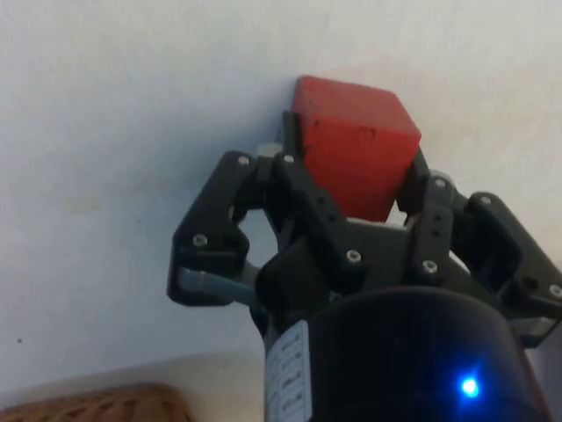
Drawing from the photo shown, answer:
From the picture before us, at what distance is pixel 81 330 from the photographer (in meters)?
0.340

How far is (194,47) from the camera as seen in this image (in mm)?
246

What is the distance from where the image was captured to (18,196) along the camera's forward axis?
28.2cm

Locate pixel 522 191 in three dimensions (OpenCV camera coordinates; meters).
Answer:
(0.138, -0.017, 0.309)

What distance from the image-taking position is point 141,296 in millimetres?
329

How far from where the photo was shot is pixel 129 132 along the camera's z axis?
267 millimetres

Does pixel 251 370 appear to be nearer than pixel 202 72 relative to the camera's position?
No

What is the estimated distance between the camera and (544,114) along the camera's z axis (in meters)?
0.283

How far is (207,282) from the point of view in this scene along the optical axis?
0.153 metres

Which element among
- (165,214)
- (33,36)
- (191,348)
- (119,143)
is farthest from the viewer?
(191,348)

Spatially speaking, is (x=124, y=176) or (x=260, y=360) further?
(x=260, y=360)

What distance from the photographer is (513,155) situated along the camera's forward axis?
0.968 feet

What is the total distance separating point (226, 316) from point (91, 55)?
0.176m

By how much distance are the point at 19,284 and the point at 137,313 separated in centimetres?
6.9

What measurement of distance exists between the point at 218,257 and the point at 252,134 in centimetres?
13.3

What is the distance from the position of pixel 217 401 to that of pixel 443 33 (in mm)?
288

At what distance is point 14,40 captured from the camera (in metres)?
0.238

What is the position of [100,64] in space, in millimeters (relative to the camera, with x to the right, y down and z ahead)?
(-84, -71, 247)

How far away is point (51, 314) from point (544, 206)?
0.304m

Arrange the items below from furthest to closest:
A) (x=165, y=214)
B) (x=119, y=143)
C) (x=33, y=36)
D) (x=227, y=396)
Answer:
(x=227, y=396) > (x=165, y=214) > (x=119, y=143) > (x=33, y=36)

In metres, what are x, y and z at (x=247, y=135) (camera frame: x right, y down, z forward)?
(-0.018, -0.043, 0.274)

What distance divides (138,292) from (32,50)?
0.149m

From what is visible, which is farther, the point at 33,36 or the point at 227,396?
the point at 227,396
